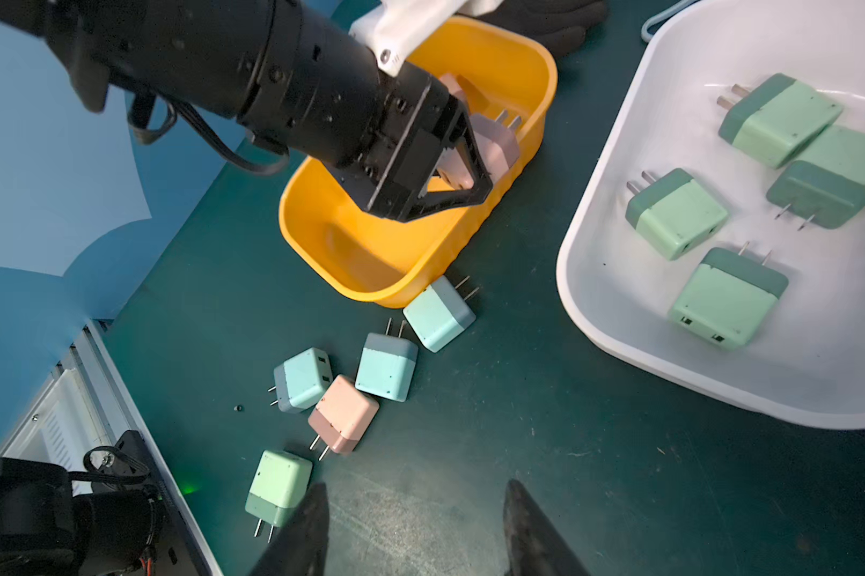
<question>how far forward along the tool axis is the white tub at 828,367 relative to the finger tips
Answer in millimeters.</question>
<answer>110 mm.</answer>
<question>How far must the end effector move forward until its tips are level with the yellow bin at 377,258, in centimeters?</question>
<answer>28.1 cm.</answer>
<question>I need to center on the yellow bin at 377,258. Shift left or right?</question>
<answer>Left.</answer>
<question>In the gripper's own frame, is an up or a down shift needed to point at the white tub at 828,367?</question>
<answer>Down.</answer>
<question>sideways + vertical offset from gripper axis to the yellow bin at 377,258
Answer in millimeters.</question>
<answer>36 mm to the left / 32 mm down.</answer>
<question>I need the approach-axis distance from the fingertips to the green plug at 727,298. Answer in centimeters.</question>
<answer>13.7 cm.</answer>
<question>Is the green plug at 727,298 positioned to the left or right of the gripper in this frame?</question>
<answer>Right.</answer>
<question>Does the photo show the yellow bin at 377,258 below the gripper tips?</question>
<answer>No.</answer>
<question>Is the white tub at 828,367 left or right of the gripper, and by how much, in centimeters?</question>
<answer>23.5 cm to the right.</answer>
